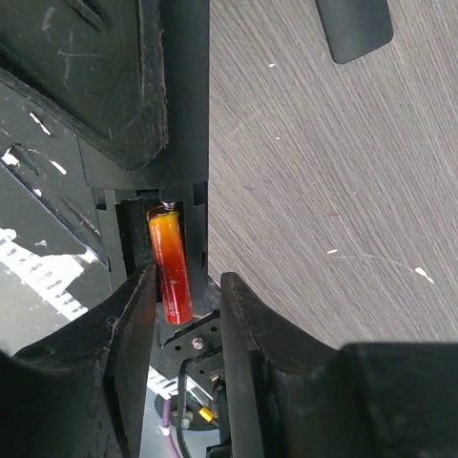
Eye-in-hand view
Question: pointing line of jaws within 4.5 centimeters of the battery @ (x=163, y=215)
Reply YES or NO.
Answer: YES

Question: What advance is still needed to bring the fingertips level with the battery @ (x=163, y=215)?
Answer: Along the gripper's pointing direction, the battery @ (x=163, y=215) lies ahead of the fingertips by 8 millimeters.

